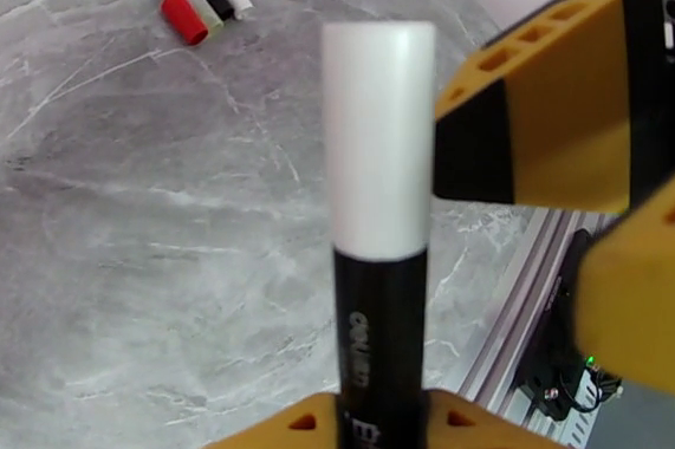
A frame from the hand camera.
**Question:** Which side of the image would the white cap seen at (375, 64) move toward on its way to the red cap seen at (179, 12), the left or the right? Return JSON.
**Answer:** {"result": "left"}

**Question:** To get the red cap seen at (179, 12) over to the white cap seen at (375, 64), would it have to move closer to the camera or farther from the camera? Return JSON.
**Answer:** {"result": "closer"}

**Question:** Is the measured width of the white cap seen at (375, 64) above 3 cm? Return JSON.
**Answer:** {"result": false}

